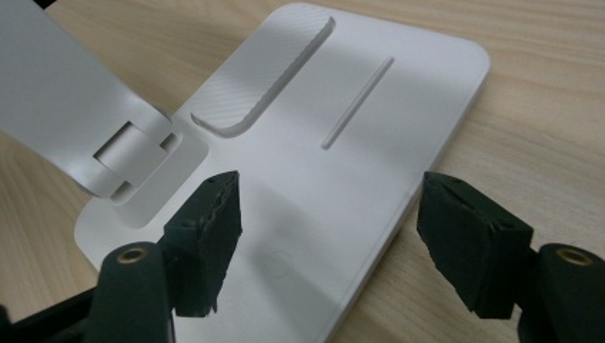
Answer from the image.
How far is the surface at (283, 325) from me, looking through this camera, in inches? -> Approx. 4.3 in.
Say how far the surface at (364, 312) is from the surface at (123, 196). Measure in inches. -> Approx. 4.2 in.
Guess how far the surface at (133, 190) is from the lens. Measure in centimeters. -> Approx. 13.1 cm.
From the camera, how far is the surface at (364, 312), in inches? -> Approx. 4.1 in.
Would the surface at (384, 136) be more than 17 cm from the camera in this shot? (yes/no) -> No.
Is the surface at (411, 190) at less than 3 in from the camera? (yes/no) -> No.
